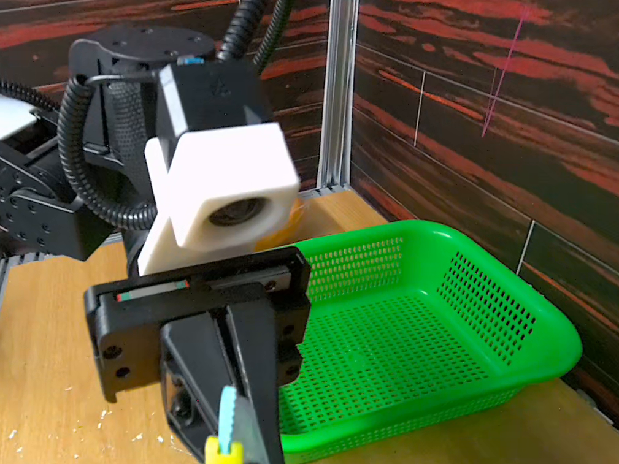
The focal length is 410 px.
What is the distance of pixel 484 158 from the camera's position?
60.5 centimetres

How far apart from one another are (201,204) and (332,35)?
80.0 centimetres

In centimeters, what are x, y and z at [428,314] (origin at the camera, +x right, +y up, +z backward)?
(15.9, -11.0, -63.5)

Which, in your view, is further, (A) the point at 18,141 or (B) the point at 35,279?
(B) the point at 35,279

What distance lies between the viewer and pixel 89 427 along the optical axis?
0.443 meters

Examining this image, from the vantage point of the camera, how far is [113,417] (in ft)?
1.504

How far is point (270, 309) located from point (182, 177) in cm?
8.0

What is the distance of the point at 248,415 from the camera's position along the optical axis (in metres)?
0.138

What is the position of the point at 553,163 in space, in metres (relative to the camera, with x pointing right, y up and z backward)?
(0.251, 0.067, -0.522)

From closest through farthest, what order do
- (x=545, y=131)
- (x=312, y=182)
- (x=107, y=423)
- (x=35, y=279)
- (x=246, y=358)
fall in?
(x=246, y=358) → (x=107, y=423) → (x=545, y=131) → (x=35, y=279) → (x=312, y=182)

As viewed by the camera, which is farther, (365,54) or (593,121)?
(365,54)

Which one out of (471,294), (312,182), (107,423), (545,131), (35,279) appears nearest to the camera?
(107,423)

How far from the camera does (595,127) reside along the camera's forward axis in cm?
47.4

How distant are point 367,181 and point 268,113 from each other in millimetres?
779

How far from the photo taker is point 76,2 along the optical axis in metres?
0.619

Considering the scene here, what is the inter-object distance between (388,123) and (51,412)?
0.681m

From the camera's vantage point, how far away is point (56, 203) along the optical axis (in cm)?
21.6

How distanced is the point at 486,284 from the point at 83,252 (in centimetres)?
49.8

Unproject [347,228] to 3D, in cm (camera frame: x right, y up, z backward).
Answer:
(6.2, 0.4, -81.0)

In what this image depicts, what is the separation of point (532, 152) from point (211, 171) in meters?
0.512

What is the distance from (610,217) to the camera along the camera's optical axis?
481 millimetres

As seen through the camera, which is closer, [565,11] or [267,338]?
[267,338]

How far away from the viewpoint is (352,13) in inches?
31.66
